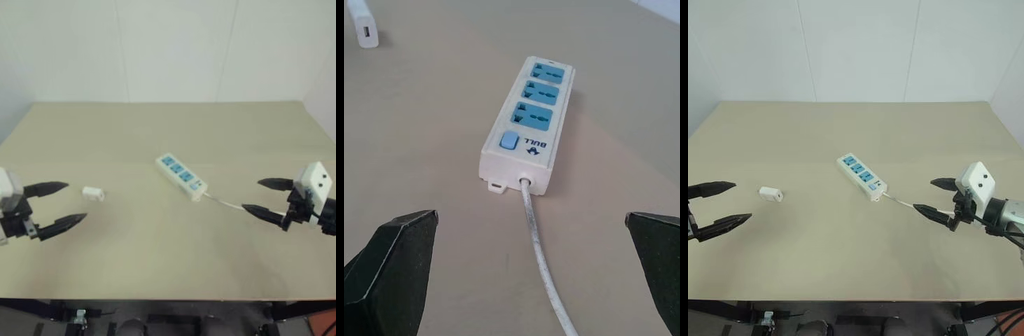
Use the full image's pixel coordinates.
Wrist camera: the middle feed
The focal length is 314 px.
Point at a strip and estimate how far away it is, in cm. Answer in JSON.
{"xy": [527, 118], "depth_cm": 27.3}
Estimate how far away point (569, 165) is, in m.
0.31
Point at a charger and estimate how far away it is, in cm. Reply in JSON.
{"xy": [363, 22], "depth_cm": 36.0}
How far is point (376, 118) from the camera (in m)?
0.31
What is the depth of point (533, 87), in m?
0.31
